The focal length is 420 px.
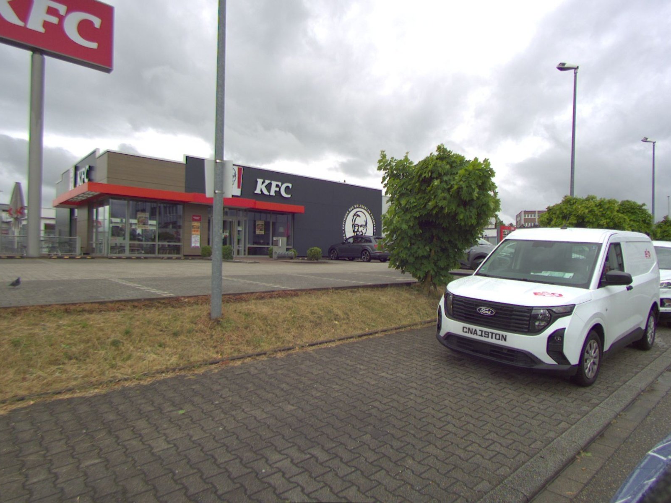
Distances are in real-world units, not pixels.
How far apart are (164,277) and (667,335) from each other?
10.2m

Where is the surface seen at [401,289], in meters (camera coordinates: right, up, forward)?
(1.43, -0.80, 9.02)

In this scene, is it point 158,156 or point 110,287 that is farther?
point 158,156

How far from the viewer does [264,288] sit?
320 inches

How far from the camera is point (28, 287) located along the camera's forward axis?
7.16 m

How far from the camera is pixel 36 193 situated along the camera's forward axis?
18139 mm

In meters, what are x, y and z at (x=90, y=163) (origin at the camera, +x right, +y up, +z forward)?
(-13.87, 4.78, 23.24)

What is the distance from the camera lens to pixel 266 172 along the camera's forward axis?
27270 millimetres

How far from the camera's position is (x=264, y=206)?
25878mm

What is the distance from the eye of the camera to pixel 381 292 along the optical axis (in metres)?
8.60

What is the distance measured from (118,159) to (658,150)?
29.9 meters

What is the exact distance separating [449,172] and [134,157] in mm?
18879

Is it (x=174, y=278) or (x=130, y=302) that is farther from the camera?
(x=174, y=278)

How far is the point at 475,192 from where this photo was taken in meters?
7.82

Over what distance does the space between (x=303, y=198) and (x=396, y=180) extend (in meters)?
21.2

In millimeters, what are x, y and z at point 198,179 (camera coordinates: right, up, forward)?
(-7991, 4029, 24022)

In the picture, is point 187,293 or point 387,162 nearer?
point 187,293

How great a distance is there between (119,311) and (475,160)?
659 centimetres

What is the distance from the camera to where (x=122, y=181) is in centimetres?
2125

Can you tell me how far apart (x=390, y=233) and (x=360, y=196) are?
2528cm

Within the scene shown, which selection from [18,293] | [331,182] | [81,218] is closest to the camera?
[18,293]

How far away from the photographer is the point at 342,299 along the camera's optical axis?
7.58m

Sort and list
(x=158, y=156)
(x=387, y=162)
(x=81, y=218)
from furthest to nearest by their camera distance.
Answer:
(x=81, y=218) > (x=158, y=156) > (x=387, y=162)
